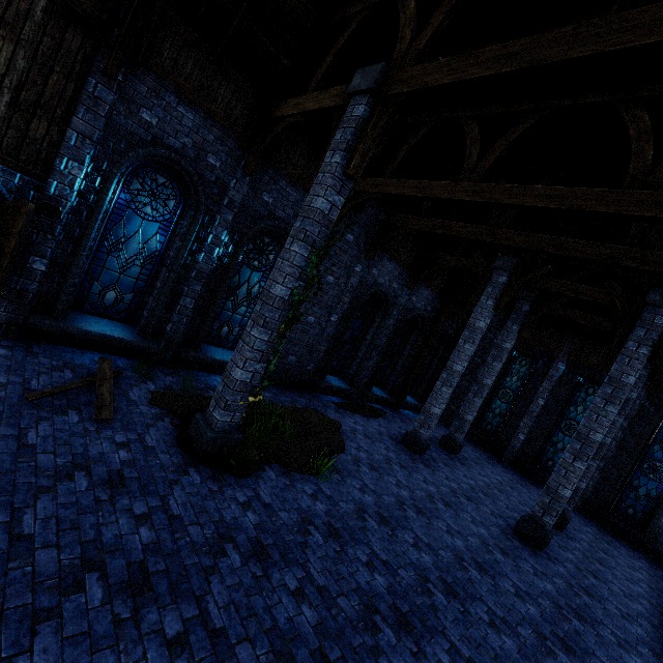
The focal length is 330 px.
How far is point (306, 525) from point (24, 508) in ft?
11.8

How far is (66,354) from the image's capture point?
691 centimetres

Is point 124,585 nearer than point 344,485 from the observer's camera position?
Yes

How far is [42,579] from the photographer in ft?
9.81

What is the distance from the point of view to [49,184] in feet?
20.0

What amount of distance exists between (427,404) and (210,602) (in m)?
9.22

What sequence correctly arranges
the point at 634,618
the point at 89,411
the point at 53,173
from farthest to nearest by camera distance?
1. the point at 634,618
2. the point at 53,173
3. the point at 89,411

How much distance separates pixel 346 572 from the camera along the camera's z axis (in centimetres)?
476

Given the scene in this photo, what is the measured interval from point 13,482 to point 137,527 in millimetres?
1439

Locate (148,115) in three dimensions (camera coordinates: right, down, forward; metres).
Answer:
(-3.68, -4.34, 6.66)

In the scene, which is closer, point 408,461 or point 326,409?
point 408,461

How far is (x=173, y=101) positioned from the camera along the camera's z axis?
6.82m

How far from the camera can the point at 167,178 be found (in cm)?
759

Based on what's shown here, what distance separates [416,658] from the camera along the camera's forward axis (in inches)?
156

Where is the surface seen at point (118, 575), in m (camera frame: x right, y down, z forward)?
(-2.13, 2.44, 3.31)

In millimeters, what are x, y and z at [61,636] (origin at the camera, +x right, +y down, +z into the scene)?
(-2183, 2468, 2682)

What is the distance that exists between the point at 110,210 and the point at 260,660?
25.4ft

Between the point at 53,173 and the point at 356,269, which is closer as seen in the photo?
the point at 53,173

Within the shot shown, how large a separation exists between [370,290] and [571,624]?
9691 millimetres

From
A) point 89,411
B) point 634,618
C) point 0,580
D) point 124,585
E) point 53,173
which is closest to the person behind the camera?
point 0,580

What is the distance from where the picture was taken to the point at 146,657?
2.80 metres

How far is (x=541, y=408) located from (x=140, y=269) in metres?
17.6

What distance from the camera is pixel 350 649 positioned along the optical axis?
12.1 feet
